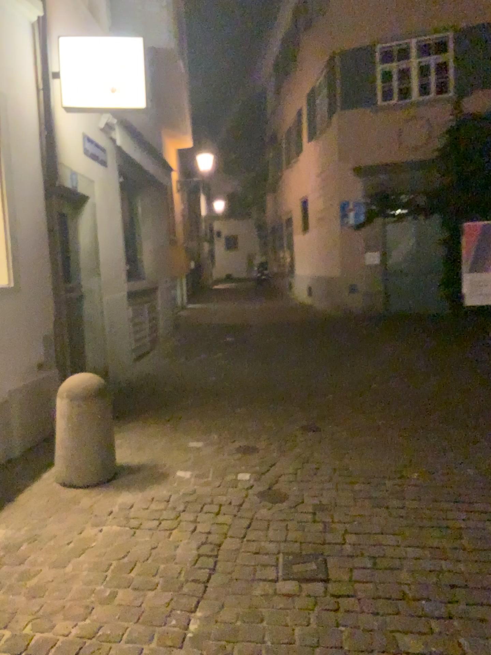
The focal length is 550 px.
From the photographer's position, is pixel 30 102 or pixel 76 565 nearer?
pixel 76 565

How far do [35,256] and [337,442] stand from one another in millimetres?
2749

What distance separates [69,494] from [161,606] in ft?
4.20

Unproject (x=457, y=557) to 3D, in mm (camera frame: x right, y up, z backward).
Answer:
(1042, -1160, -2686)

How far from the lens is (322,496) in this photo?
3.37 m

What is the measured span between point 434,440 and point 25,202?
3.63 meters

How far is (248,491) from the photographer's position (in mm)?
3449

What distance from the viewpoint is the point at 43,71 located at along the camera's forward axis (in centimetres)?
442

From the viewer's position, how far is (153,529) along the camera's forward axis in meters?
2.94

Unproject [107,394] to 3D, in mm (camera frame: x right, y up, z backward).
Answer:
(-904, -486, -3627)

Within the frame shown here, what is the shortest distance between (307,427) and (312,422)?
14 centimetres

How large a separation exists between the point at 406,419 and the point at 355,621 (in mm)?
2761

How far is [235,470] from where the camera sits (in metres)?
3.78

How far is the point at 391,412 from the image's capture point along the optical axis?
499 centimetres

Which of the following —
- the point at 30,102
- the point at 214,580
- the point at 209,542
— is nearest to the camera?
the point at 214,580

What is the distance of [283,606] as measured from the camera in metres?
2.32

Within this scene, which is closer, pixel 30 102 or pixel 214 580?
pixel 214 580

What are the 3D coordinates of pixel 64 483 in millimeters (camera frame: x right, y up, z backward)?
(-1140, -1030, -3471)

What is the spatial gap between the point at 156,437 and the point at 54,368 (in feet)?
3.48

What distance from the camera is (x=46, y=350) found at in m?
4.42

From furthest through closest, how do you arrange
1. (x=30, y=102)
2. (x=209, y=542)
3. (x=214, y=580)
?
(x=30, y=102) > (x=209, y=542) > (x=214, y=580)

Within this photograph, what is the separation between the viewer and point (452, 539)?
2.85 m
